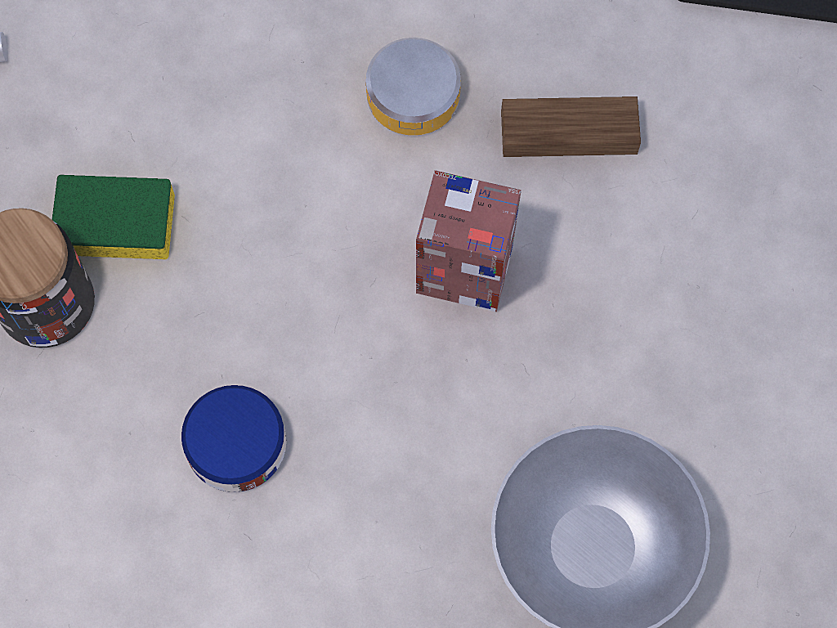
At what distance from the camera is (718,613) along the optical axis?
1.36 meters

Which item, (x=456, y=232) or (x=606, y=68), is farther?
(x=606, y=68)

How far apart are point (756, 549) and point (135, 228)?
1.943 feet

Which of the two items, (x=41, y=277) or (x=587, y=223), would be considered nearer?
(x=41, y=277)

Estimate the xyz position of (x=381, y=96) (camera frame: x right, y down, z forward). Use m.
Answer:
(-0.033, -0.193, 1.477)

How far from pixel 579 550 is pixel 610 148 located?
1.189 ft

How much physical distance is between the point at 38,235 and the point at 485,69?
442 millimetres

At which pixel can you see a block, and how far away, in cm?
(570, 127), 147.7 cm

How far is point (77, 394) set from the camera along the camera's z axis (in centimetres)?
141.9

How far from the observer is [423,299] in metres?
1.45

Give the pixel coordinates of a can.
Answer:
[413,86]

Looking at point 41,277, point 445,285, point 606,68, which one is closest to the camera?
point 41,277

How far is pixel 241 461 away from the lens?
4.475ft

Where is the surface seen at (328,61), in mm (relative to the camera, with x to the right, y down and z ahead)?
(-82, -232, 1528)

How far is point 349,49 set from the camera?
153.2 centimetres

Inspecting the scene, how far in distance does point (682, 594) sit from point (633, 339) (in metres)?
0.23

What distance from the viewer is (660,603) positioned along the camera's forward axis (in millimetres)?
1331

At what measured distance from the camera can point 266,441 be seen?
137.0cm

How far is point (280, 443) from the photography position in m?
1.37
